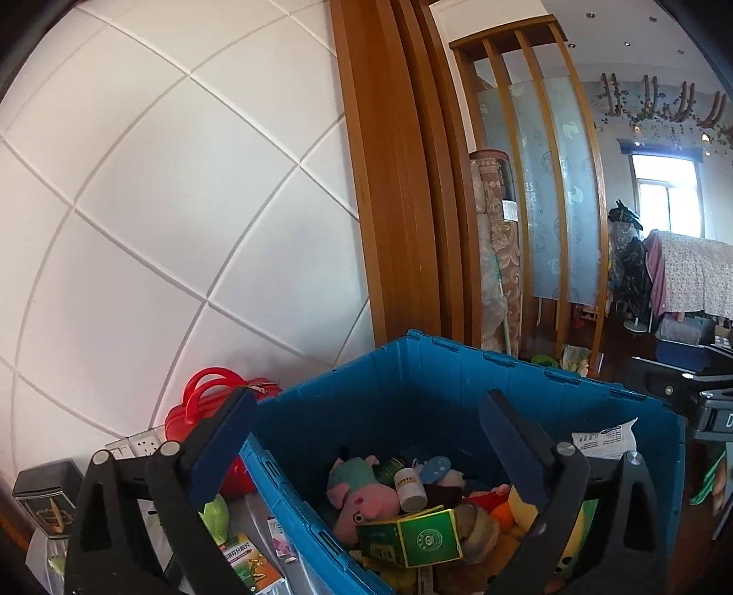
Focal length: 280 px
depth reading for the point at (556,240) - 1.122 meters.
distance from the point at (566,197) to the point at (301,417) - 1.419 meters.
depth of the point at (438,81) - 0.748 meters.
farther from viewpoint the point at (276,452) vs the point at (566,197) - The point at (566,197).
nearer the camera, the point at (336,166) or the point at (301,417) - The point at (301,417).
viewer distance to the point at (466,187) - 0.882 meters.
3D dist the point at (336,166) to the point at (556,240) - 1.100 meters.
